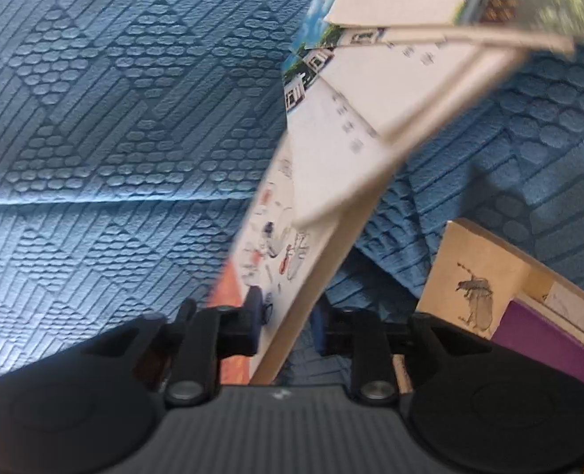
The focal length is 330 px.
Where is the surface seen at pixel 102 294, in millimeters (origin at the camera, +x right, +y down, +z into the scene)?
(-196, 62, 296)

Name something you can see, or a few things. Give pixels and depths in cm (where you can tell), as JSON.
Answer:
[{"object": "purple book", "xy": [566, 353]}, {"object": "beetle drawing", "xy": [477, 284], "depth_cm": 13.6}, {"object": "illustrated cover", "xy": [278, 244]}]

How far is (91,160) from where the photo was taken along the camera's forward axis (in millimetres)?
214

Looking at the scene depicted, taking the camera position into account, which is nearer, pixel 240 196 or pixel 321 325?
pixel 321 325

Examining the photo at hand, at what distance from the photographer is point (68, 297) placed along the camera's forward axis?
11.13 inches

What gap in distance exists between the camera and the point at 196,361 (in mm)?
68

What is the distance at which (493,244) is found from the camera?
12.9 cm

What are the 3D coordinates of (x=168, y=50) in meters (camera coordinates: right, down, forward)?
(-0.092, -0.139, 0.205)

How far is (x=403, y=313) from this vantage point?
7.76 inches

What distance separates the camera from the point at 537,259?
0.369 feet

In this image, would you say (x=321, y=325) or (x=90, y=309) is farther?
(x=90, y=309)

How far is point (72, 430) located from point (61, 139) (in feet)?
0.771

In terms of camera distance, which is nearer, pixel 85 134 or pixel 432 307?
pixel 432 307

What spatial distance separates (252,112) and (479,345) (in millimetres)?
239

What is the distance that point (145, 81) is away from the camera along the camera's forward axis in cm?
20.8

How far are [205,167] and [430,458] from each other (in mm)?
250

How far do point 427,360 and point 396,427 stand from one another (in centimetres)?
2.7

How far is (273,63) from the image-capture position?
0.243 m
